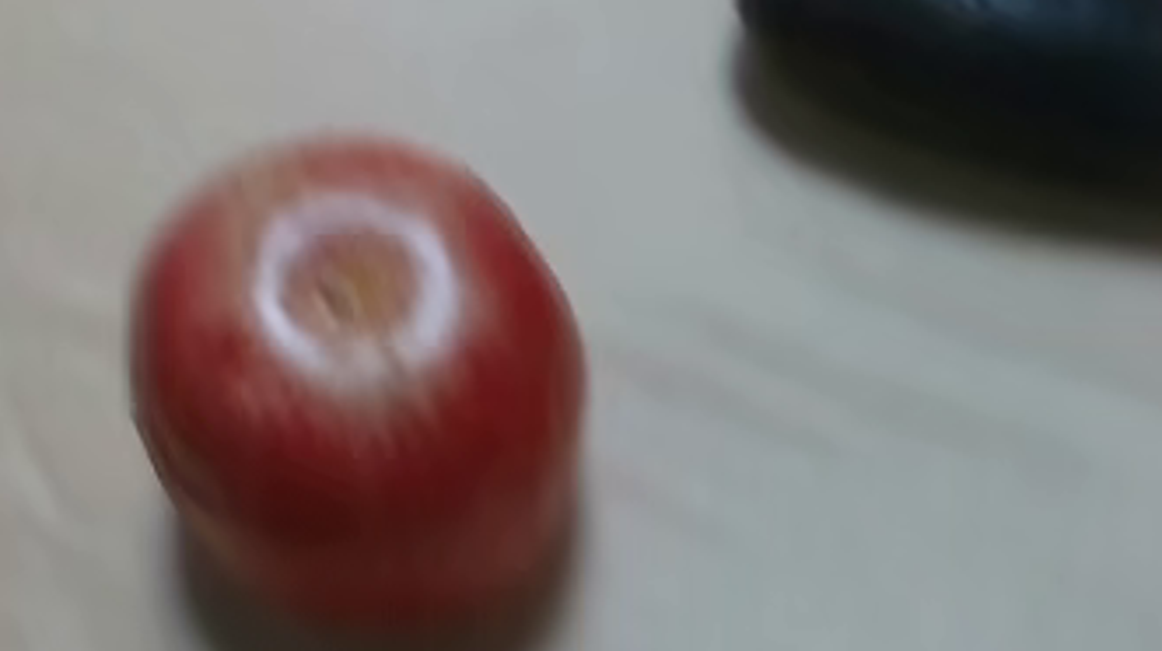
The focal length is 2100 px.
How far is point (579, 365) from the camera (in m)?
0.355
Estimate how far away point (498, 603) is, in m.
0.380
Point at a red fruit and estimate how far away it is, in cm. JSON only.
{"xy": [355, 330], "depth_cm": 32.4}
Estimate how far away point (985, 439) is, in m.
0.401
